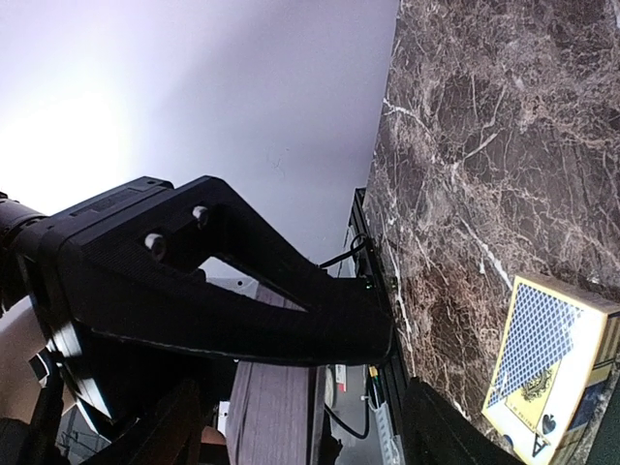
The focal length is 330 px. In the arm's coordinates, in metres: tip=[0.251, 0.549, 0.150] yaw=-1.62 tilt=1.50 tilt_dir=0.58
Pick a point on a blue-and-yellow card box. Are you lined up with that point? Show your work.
Blue-and-yellow card box: at (558, 349)
Where the gripper would land if lowered straight down: (302, 401)
Offset right in the image ≈ -0.005 m, after correcting for the viewing angle (in raw pixels, the point is right of the landing spot)
Offset up in the image ≈ 0.008 m
Image right, in the arm's axes = (cos(yaw), sin(yaw)) = (cos(-1.62), sin(-1.62)) = (-0.049, -0.999)
Image up, in the arm's axes = (-sin(yaw), cos(yaw)) = (0.999, -0.049)
Move = offset right * image right + offset up * image up = -0.005 * (-0.049, -0.999) + 0.008 * (0.999, -0.049) = (0.008, 0.005) m
New position = tip + move = (0.251, 0.549) + (0.008, 0.005) = (0.259, 0.554) m
Length of the move = sqrt(0.008^2 + 0.005^2) = 0.009 m
Lined up (within 0.02 m)? 0.009 < 0.02, so yes
